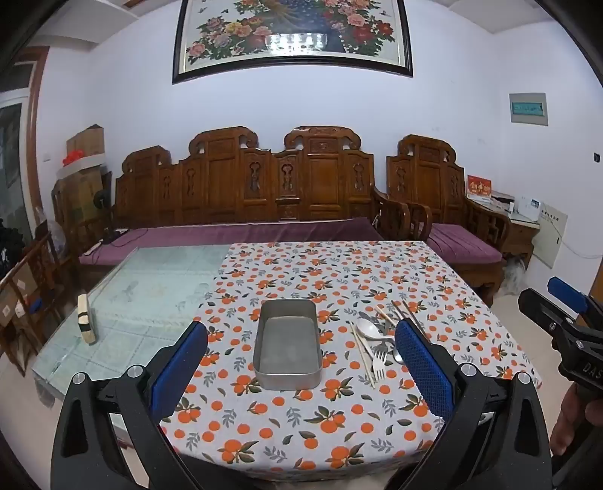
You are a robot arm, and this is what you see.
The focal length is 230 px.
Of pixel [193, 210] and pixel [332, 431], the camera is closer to pixel [332, 431].
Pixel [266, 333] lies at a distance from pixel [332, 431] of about 0.9 feet.
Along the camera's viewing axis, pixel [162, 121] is 4.4 feet out.
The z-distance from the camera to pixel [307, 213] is 5.1 feet.
